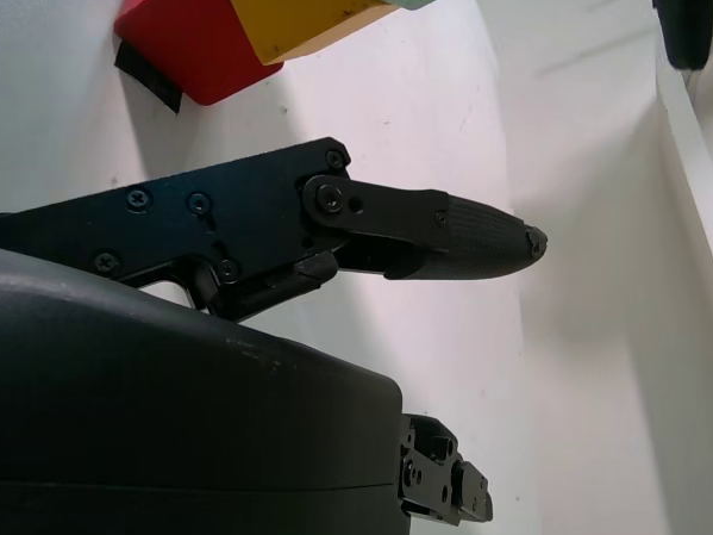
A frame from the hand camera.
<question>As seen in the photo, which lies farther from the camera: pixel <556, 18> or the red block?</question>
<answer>pixel <556, 18></answer>
